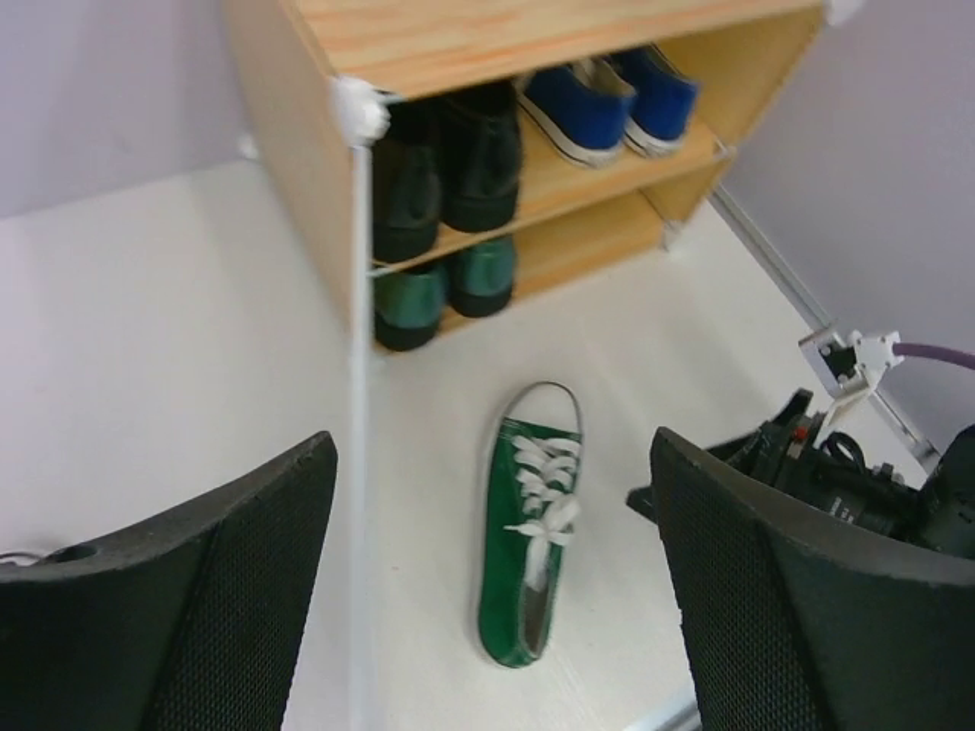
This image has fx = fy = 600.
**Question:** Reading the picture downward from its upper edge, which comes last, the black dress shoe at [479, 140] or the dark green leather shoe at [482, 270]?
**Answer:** the dark green leather shoe

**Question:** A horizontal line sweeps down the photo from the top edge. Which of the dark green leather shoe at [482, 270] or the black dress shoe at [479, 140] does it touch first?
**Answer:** the black dress shoe

